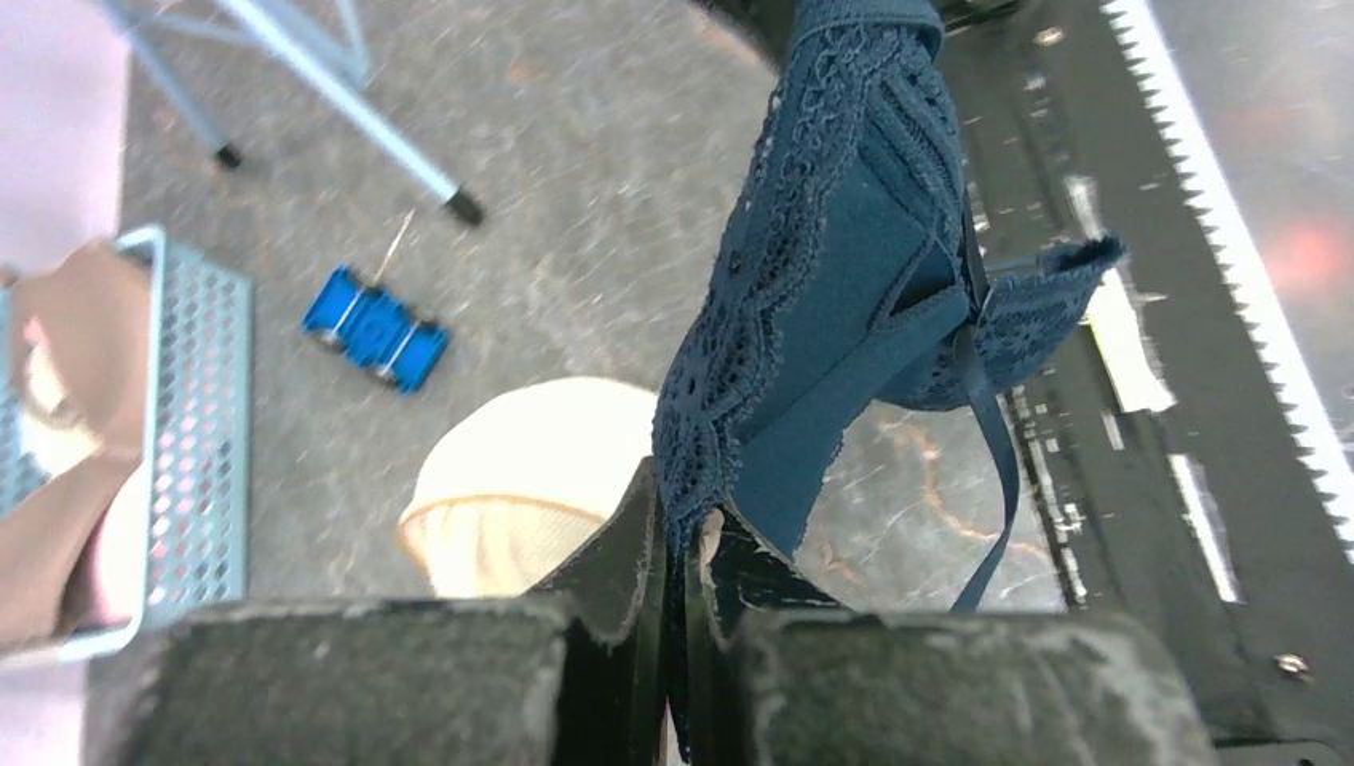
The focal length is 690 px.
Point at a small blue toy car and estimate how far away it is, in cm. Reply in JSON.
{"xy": [391, 342], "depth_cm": 48.7}
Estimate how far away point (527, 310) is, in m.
0.48
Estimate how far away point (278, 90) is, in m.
0.62
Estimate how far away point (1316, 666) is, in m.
0.31
